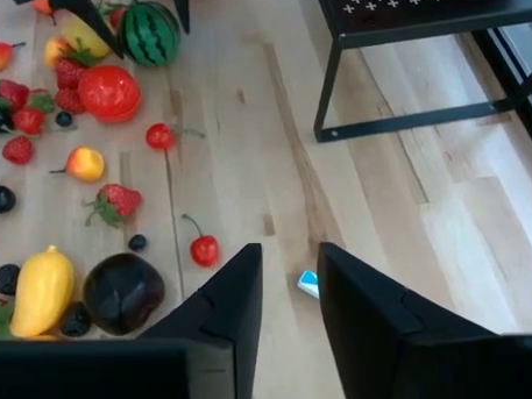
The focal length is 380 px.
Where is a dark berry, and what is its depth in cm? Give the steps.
Pixel: (2, 282)
Endpoints: (1, 293), (6, 264)
Span in the image = √((6 - 1)² + (293 - 264)²) = 29 px
Physical span ≈ 2.2 cm
Depth = focal length · physical span / span in the image = 380 · 2.2 / 29 = 28.8 cm
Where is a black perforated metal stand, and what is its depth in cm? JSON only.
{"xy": [364, 27], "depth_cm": 24.7}
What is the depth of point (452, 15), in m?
0.252
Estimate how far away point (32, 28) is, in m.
0.426
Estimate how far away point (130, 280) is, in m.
0.267
